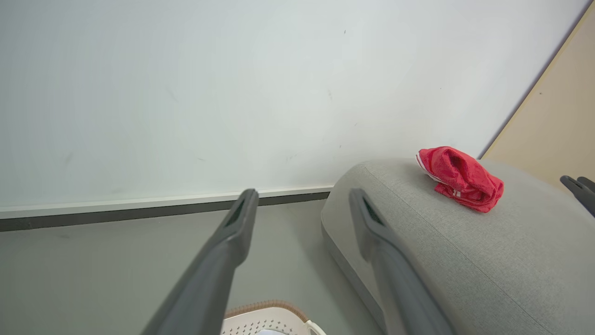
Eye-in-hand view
the red garment - width: 98 millimetres
the red garment max extent: 184 millimetres
